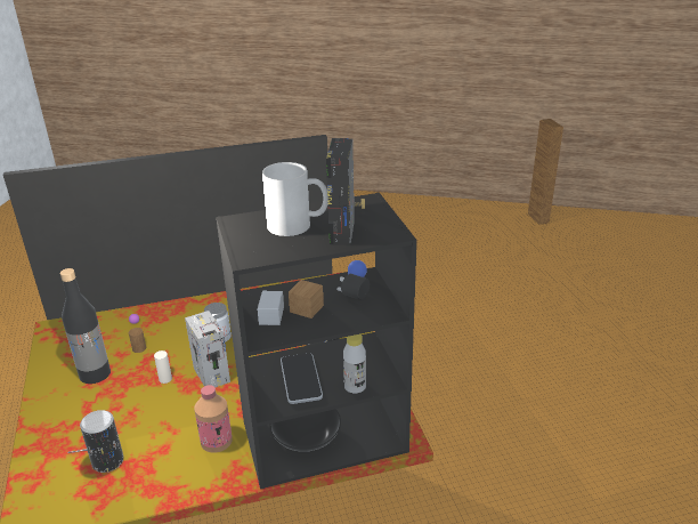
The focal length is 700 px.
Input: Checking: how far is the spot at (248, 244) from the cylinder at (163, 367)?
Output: 0.60 m.
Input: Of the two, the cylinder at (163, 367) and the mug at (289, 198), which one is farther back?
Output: The cylinder.
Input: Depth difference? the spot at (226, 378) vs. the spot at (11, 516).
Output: 0.32 m.
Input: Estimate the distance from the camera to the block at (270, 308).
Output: 1.30 m.
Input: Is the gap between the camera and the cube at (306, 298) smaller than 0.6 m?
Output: Nope.
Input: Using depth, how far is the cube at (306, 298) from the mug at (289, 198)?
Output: 0.20 m.
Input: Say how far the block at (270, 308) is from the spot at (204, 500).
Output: 0.43 m.
